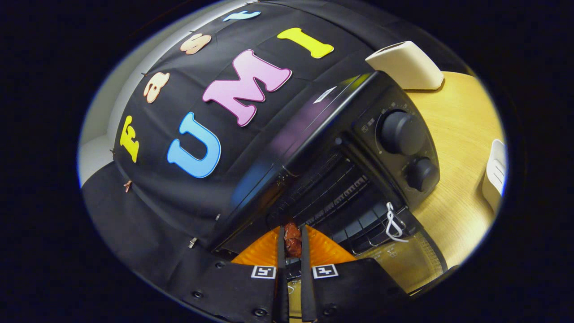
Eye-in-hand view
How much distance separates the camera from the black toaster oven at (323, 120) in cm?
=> ~8.8 centimeters
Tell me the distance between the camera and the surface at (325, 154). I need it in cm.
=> ~9.5 centimeters
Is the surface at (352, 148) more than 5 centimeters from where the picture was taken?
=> yep
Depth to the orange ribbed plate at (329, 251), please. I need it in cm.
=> ~8.4 centimeters
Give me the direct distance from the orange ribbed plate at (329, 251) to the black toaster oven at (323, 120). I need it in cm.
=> ~10.2 centimeters
